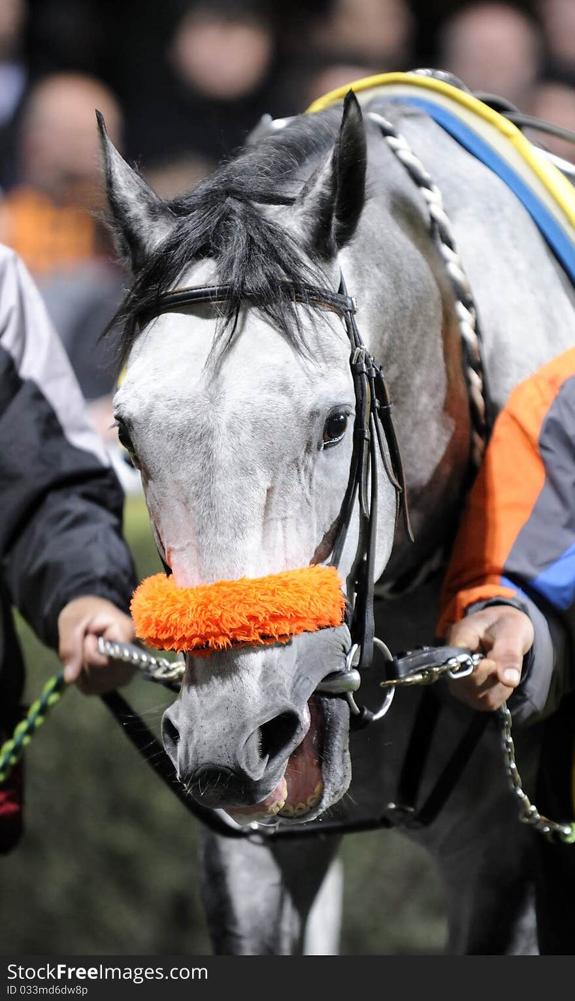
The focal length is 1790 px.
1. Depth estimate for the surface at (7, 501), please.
That's 238 cm.
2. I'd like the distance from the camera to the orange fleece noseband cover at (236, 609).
About 174 cm.
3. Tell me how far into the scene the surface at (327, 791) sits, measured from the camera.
The depth is 186 cm.
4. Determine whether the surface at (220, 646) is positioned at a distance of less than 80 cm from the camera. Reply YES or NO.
NO
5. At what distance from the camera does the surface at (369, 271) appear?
Its depth is about 200 cm.
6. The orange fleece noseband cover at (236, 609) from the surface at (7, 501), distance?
Approximately 72 cm.
